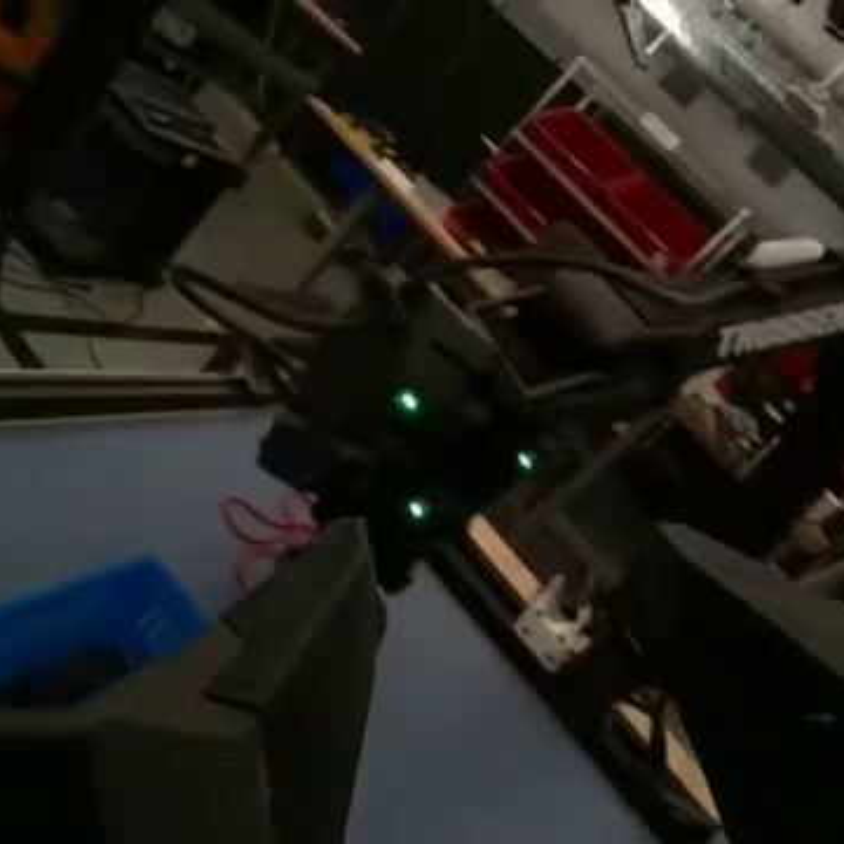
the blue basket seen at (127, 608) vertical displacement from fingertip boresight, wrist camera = 5 in down
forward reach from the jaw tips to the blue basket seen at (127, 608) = 8 in
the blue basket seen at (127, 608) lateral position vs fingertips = 6 in to the left
